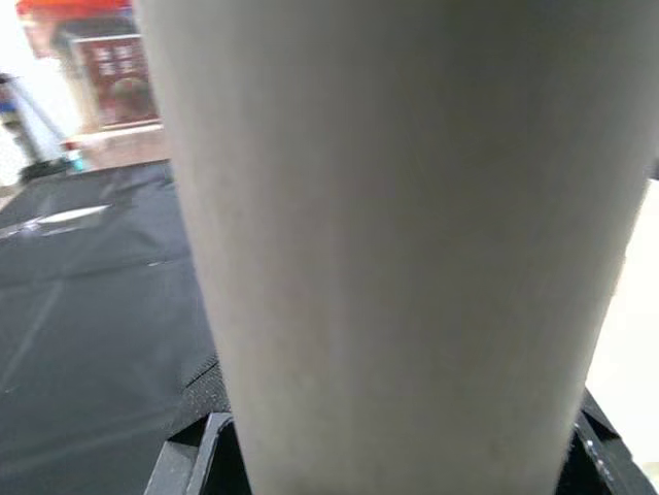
Prompt: Find the depth of the leg located at x=412, y=206.
Response: 4.2cm.

Prompt: how much farther is the spot at x=25, y=427 compared to the spot at x=235, y=338
Response: 19.9cm.

Prompt: How far does the camera sit from the spot at x=50, y=241?
Response: 48.7cm.

Prompt: which one closer to camera, the spot at x=455, y=401 or the spot at x=114, y=408?
Response: The spot at x=455, y=401.

